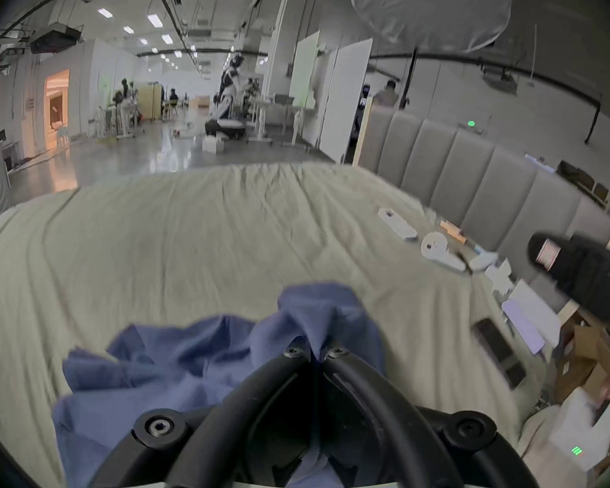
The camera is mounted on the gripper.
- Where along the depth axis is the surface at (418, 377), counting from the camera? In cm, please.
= 22
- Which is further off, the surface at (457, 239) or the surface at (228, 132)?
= surface at (228, 132)
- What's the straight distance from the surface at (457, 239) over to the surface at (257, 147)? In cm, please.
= 319
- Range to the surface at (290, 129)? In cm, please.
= 470
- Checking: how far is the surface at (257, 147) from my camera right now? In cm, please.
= 312
